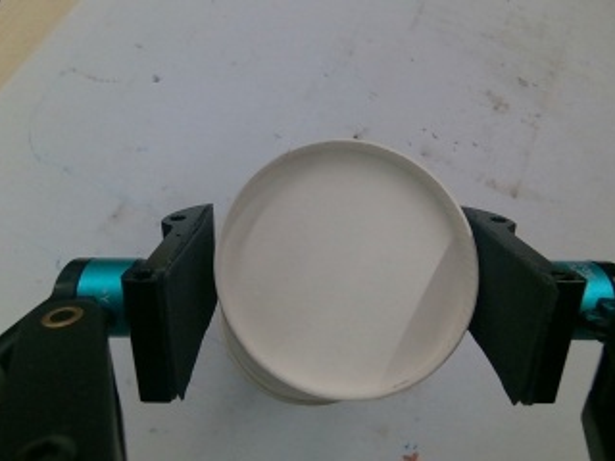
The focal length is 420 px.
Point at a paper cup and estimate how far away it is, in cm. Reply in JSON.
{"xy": [344, 264], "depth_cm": 8.3}
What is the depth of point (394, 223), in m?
0.086
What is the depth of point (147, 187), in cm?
28.4
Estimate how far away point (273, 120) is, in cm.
30.5
